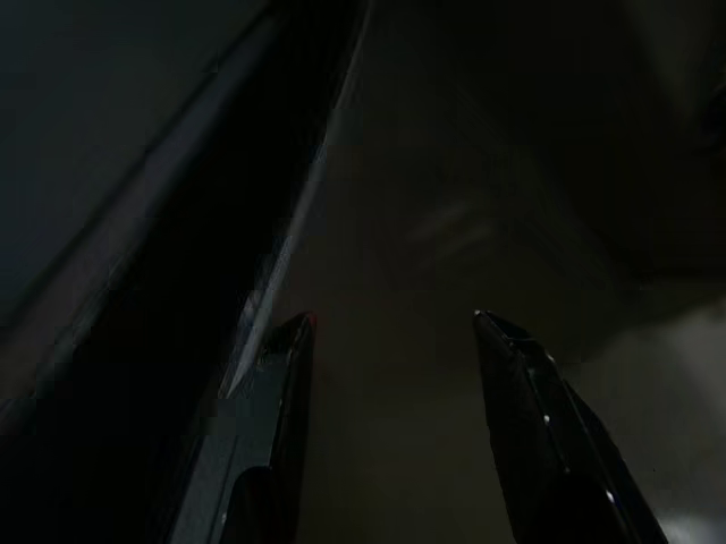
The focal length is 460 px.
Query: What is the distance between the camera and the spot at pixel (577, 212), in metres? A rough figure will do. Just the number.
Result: 0.85
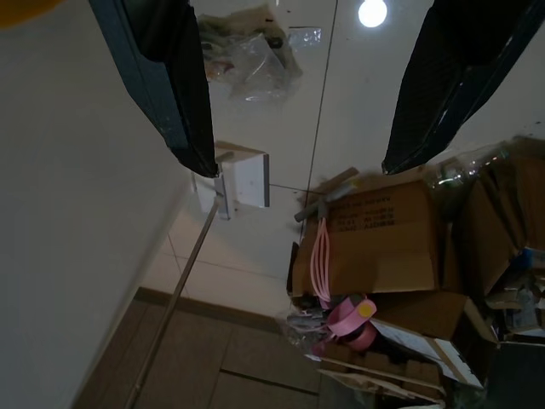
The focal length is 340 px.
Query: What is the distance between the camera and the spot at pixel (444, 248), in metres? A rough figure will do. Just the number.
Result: 0.83
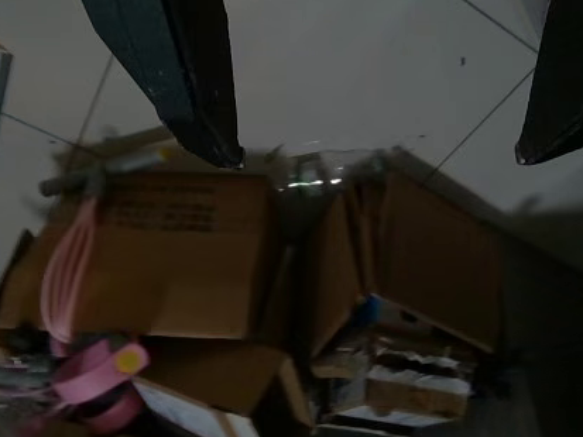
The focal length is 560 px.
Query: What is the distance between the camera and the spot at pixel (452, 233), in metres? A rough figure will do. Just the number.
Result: 0.99
